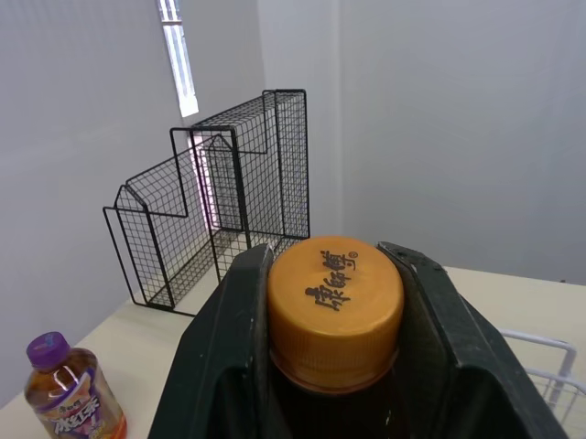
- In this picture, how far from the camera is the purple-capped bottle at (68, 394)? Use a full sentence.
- Looking through the camera, the purple-capped bottle at (68, 394) is about 12.8 inches away.
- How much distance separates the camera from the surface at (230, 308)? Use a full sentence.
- Seen from the camera, the surface at (230, 308) lies at a depth of 2.6 inches.
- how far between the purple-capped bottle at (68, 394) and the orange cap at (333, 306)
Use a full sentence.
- Measured point to point, the purple-capped bottle at (68, 394) and the orange cap at (333, 306) are 14.1 inches apart.
